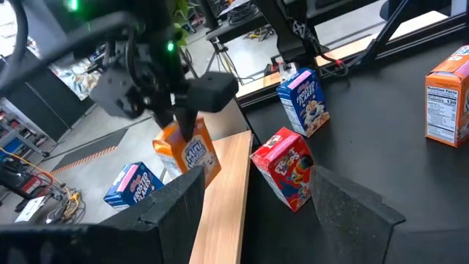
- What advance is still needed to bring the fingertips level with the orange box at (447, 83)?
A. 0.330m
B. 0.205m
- B. 0.205m
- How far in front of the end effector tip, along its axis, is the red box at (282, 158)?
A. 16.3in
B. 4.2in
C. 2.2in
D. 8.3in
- D. 8.3in
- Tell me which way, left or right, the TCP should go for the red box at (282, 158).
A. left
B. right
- B. right
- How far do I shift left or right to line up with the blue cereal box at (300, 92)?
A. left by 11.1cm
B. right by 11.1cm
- B. right by 11.1cm
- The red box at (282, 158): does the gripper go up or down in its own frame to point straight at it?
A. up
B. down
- B. down
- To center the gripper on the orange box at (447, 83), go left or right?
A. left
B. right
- B. right
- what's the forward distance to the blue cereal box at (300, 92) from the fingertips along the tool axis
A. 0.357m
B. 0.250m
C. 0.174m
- A. 0.357m
